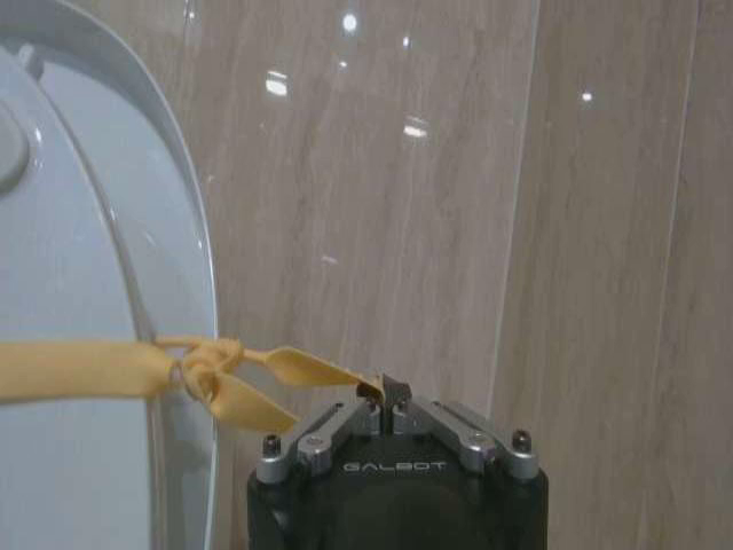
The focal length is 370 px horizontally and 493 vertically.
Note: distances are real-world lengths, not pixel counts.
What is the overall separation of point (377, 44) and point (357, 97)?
65mm

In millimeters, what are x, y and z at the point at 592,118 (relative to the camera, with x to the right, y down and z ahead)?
(249, -133, 408)

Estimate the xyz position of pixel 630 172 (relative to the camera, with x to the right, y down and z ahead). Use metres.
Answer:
(0.247, -0.075, 0.345)

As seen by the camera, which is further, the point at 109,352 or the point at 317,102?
the point at 317,102

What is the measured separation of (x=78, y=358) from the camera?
14.7 centimetres

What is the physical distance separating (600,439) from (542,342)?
12.3 cm

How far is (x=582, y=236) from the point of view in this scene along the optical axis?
1.320ft

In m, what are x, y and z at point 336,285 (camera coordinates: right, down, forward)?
(-0.042, 0.007, 0.463)

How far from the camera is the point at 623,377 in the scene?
325mm

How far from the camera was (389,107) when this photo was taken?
0.493 meters

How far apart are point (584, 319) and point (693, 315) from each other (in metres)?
0.115

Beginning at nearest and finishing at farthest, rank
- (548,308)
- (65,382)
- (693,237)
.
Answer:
1. (65,382)
2. (693,237)
3. (548,308)

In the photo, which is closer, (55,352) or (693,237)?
(55,352)

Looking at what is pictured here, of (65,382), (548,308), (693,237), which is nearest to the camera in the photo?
(65,382)

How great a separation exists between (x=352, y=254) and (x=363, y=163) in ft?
0.304

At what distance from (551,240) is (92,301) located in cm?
46.2

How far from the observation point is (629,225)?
1.112 ft

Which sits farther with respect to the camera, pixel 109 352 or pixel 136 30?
pixel 136 30

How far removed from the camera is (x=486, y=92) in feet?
1.675

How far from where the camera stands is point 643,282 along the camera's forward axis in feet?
1.038

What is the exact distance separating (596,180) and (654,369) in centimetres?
16.5

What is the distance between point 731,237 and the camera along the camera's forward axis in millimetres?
250

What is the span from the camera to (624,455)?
0.314m
